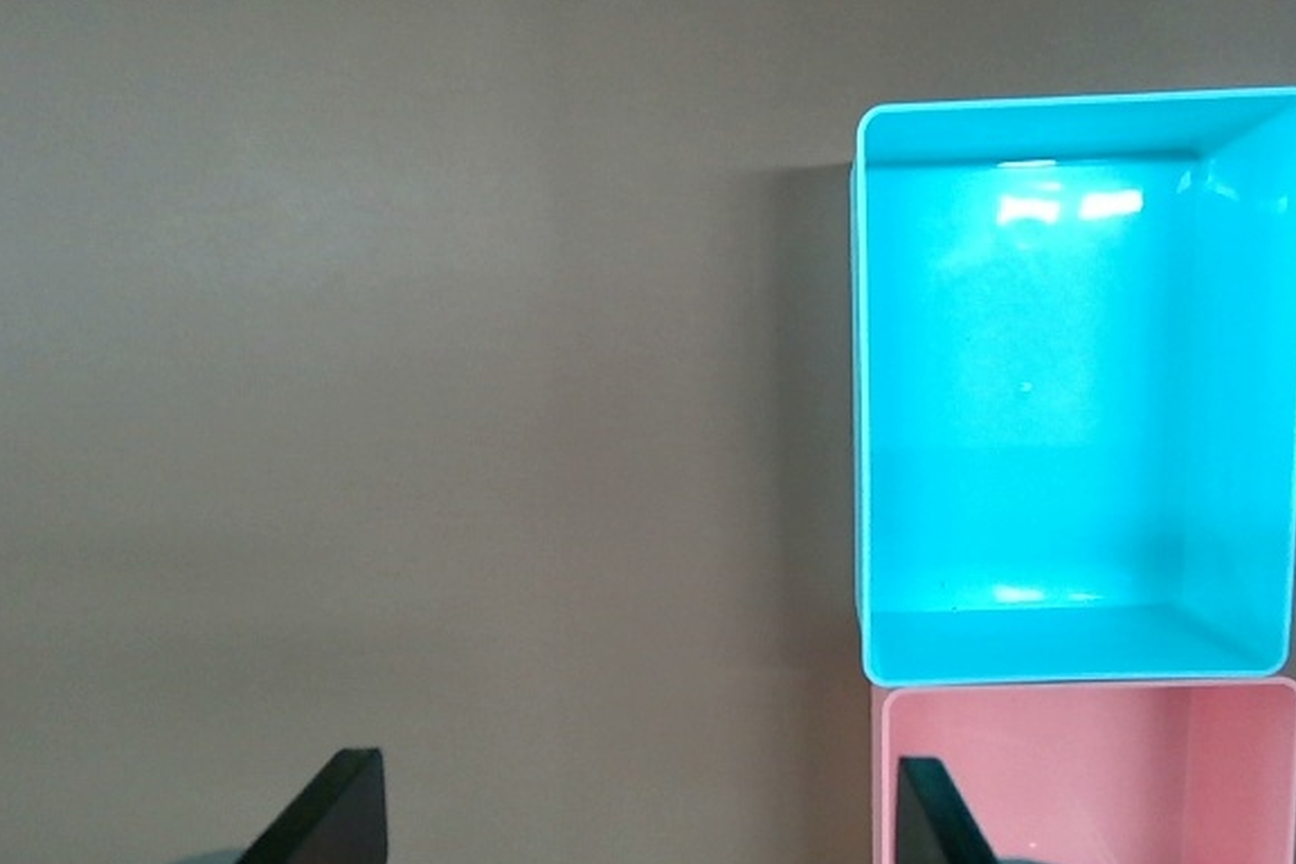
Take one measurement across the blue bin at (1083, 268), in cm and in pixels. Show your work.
Actual span: about 31.7 cm
Edge pixels: (1086, 98), (1094, 678)
Span in pixels = sqrt((1094 - 1086)^2 + (678 - 98)^2) = 580 px
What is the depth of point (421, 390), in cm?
58.1
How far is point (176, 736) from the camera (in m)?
0.623
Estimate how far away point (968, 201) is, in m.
0.550
